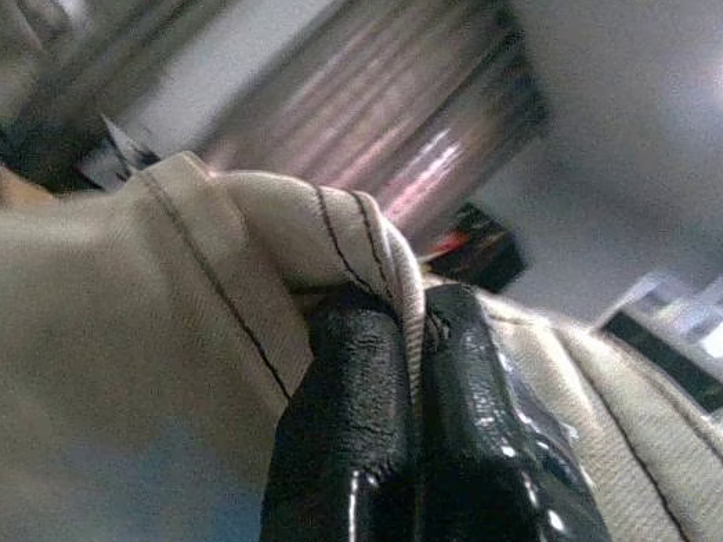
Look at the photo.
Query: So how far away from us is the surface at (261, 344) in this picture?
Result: about 94mm
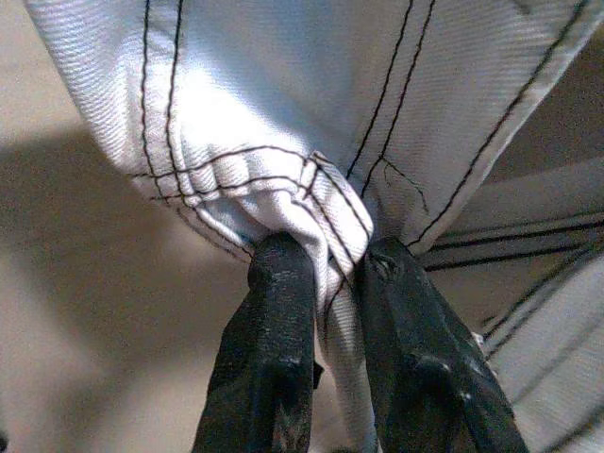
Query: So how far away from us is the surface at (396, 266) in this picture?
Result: about 78mm
